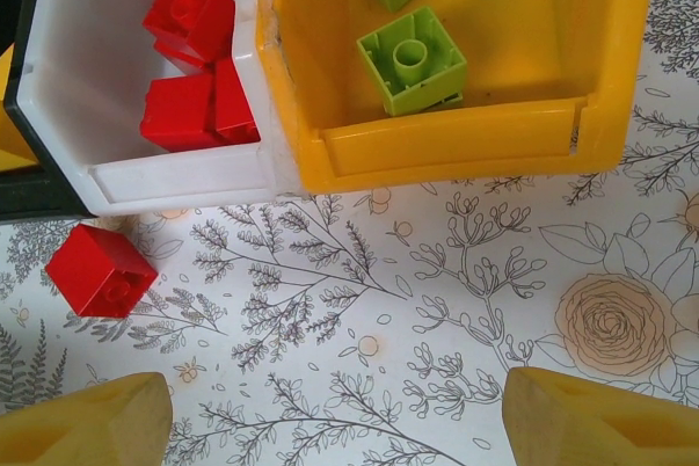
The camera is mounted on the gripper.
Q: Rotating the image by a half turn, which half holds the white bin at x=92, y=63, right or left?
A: right
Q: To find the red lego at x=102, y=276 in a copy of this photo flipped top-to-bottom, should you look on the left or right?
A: left
